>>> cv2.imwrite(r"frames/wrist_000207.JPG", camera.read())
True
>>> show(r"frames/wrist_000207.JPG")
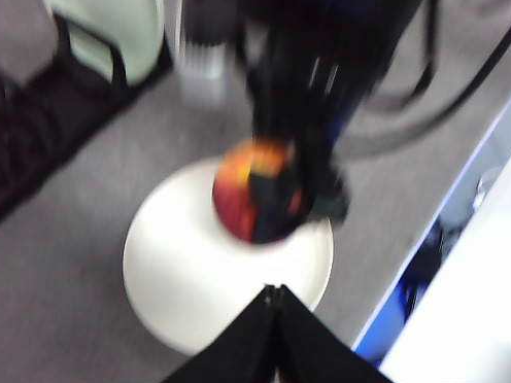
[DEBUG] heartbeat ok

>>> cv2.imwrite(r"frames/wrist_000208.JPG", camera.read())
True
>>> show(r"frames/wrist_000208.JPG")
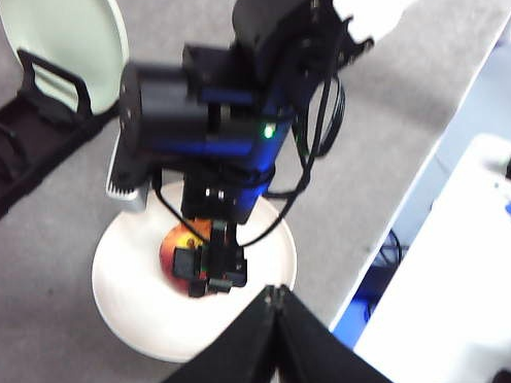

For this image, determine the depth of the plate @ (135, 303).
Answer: 0.458 m
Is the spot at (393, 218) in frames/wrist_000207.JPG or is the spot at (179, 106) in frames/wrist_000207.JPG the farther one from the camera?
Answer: the spot at (179, 106) in frames/wrist_000207.JPG
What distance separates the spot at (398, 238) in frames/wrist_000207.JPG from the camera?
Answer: 0.473 m
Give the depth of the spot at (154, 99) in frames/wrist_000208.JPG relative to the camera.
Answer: 0.281 m
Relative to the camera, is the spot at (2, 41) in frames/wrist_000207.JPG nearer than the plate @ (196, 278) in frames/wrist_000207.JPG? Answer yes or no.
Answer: no
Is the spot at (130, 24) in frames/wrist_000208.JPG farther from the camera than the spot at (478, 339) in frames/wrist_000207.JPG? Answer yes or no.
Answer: yes
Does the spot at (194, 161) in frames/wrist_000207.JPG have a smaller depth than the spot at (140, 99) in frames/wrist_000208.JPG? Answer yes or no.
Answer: no
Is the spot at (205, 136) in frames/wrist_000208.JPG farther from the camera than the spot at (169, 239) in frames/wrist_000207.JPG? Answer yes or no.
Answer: no
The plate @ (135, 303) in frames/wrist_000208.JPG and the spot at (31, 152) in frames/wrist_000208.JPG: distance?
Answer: 0.239 m
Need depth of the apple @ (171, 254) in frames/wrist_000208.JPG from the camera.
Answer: 0.459 m
